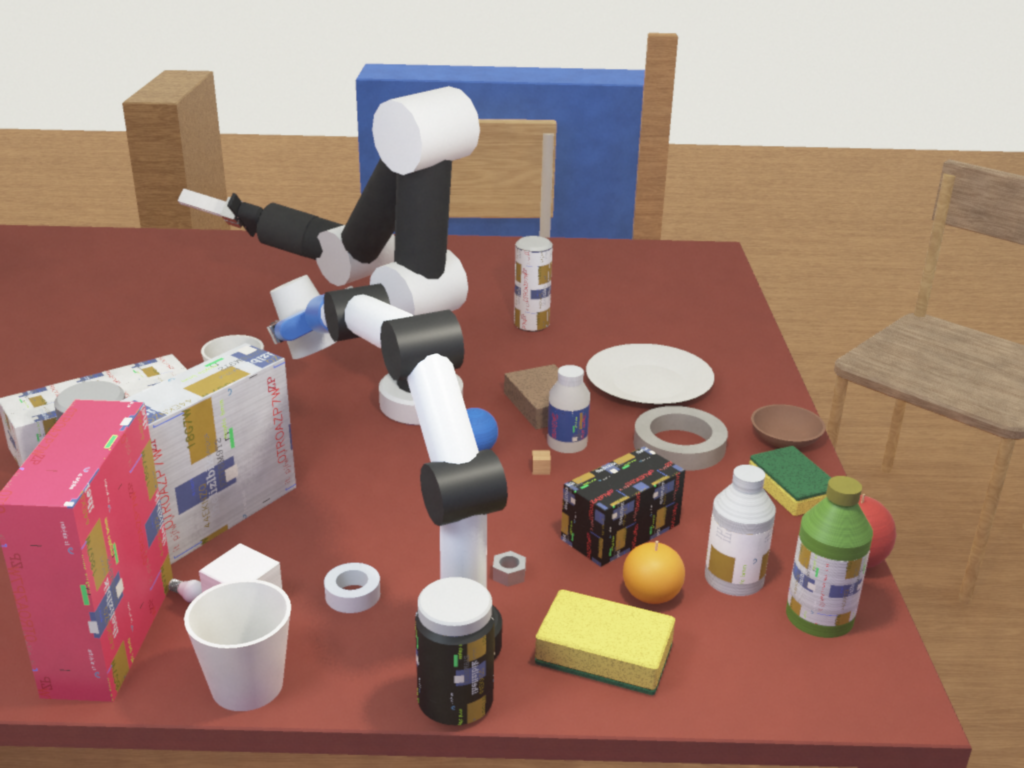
- What's the additional depth of the spot at pixel (865, 270) compared with the cube near (541, 462) (cm)?
- 291.3 cm
- what depth is the plate near (650, 373) at
Report lengths in cm.
- 151.2 cm
- Let me know the depth of the box near (86, 548). Report lengths in cm.
- 89.0 cm
- what depth is the spot at pixel (780, 713) at
Report lengths in cm.
- 96.3 cm
- Distance from camera to the spot at pixel (241, 433): does it exceed 150 cm?
- nope
